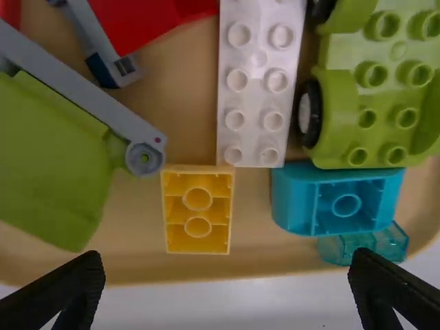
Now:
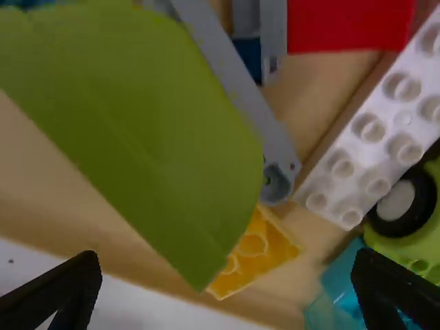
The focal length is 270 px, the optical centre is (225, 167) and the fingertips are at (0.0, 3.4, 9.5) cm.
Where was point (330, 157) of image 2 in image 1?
[221, 115]
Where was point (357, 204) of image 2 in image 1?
[269, 142]
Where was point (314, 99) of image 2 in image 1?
[189, 78]
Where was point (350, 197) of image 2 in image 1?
[259, 140]
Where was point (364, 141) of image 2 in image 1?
[236, 90]
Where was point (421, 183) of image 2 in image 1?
[310, 89]
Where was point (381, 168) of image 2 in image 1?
[267, 103]
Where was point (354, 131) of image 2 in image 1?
[225, 86]
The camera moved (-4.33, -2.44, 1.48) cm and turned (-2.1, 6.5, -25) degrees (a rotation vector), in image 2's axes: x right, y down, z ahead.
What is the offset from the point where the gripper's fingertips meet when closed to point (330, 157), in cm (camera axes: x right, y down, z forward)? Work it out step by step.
In image 1: (221, 115)
Lens distortion: small
Without the rotation = (221, 115) rotated by (2.1, -6.5, 25) degrees = (216, 101)
Parallax in x = 216 - 330 = -114 px
Pixels from centre = 216 - 225 = -9 px
Depth = (focal length * move right - pixels from centre * move ahead) / parallax = (270 * (-4.33) - (-9) * 1.48) / (-114) = (-1169.1 - (-13.32)) / (-114) = -1155.78 / (-114) = 10.1 cm
Right of the camera = (x - centre x) * depth / focal length = (330 - 225) * 10.1 / 270 = 3.9 cm
Down from the camera = (y - centre y) * depth / focal length = (157 - 167) * 10.1 / 270 = -0.4 cm
From the fingertips = (right, down, depth) - fingertips = (3.9, -0.4, 10.1) - (0.0, 3.4, 9.5) = (3.9, -3.8, 0.6) cm
Would closing now pinch that exact spot? no
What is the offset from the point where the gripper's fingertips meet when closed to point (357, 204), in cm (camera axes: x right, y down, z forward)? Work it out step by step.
In image 1: (269, 142)
Lens distortion: small
Without the rotation = (269, 142) rotated by (2.1, -6.5, 25) degrees = (247, 147)
Parallax in x = 247 - 357 = -110 px
Pixels from centre = 247 - 225 = 22 px
Depth = (focal length * move right - pixels from centre * move ahead) / parallax = (270 * (-4.33) - 22 * 1.48) / (-110) = (-1169.1 - 32.56) / (-110) = -1201.66 / (-110) = 10.9 cm
Right of the camera = (x - centre x) * depth / focal length = (357 - 225) * 10.9 / 270 = 5.3 cm
Down from the camera = (y - centre y) * depth / focal length = (204 - 167) * 10.9 / 270 = 1.5 cm
From the fingertips = (right, down, depth) - fingertips = (5.3, 1.5, 10.9) - (0.0, 3.4, 9.5) = (5.3, -1.9, 1.4) cm
Would closing now pinch that exact spot? no
